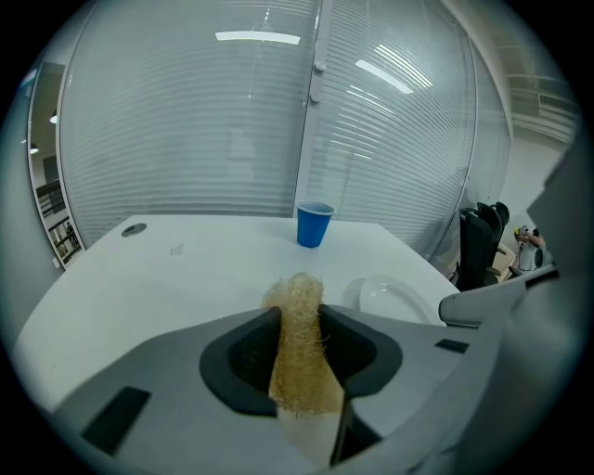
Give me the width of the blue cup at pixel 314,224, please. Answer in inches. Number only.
2.1
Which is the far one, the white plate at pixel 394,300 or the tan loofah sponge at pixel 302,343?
white plate
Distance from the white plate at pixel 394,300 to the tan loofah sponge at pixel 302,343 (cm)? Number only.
16.6
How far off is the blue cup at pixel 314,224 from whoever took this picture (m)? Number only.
0.238
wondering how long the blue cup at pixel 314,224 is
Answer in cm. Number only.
9.0
